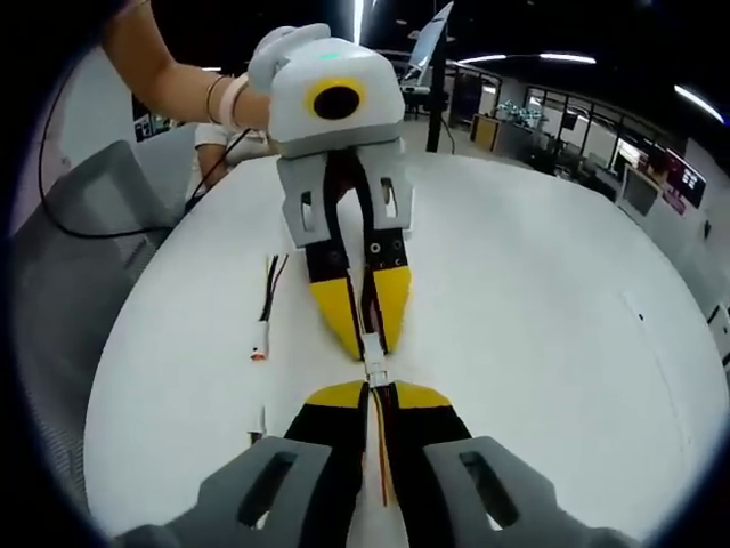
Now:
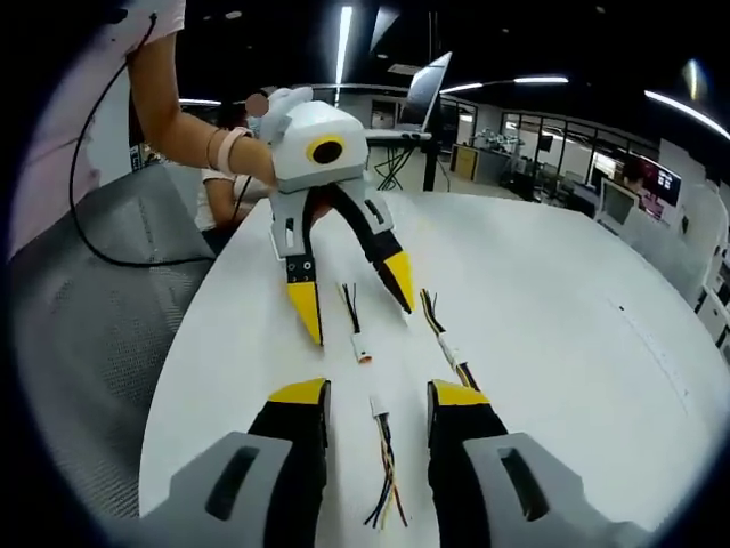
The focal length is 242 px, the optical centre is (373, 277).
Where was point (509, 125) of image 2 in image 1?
[533, 100]
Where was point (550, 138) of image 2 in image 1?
[574, 117]
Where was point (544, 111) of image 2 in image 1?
[570, 90]
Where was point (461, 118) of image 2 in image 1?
[484, 89]
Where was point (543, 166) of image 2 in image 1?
[566, 144]
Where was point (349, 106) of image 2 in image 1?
hidden
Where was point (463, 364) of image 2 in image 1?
[385, 386]
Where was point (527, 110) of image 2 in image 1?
[552, 87]
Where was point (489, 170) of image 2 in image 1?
[510, 143]
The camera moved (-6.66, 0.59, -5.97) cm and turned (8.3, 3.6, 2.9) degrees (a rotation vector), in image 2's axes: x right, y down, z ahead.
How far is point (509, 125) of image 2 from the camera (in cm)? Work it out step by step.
Match in image 1: (533, 100)
Lens distortion: too large to triangulate
Estimated depth ≈ 436.4 cm
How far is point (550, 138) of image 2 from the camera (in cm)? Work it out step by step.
Match in image 1: (574, 117)
Lens distortion: too large to triangulate
Estimated depth ≈ 296.5 cm
